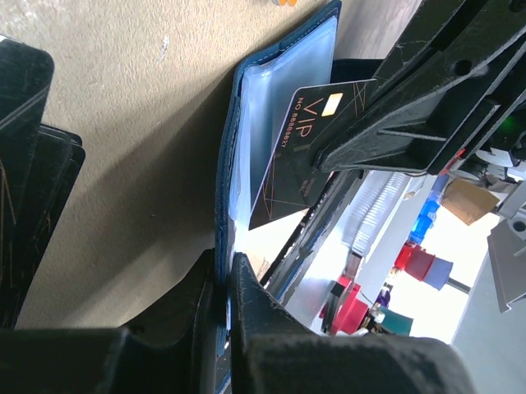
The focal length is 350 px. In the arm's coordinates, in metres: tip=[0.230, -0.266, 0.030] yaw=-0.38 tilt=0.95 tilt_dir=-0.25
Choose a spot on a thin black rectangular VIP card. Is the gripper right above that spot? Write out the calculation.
Thin black rectangular VIP card: pixel (322, 103)
Going straight down, the gripper lands at: (181, 232)
Error right in the picture ≈ 0.063 m
Error up in the picture ≈ 0.047 m
Picture right, in the arm's axes = (cos(yaw), sin(yaw)) = (cos(-0.38), sin(-0.38)) = (0.929, -0.371)
Picture up, in the arm's axes = (-sin(yaw), cos(yaw)) = (0.371, 0.929)
Move = error right * picture right + error up * picture up = 0.063 * (0.929, -0.371) + 0.047 * (0.371, 0.929) = (0.076, 0.020) m
Goal = tip + move = (0.230, -0.266) + (0.076, 0.020) = (0.306, -0.246) m
Length of the move = sqrt(0.076^2 + 0.020^2) = 0.079 m
Lined up (within 0.02 m)? 0.079 >= 0.02, so no
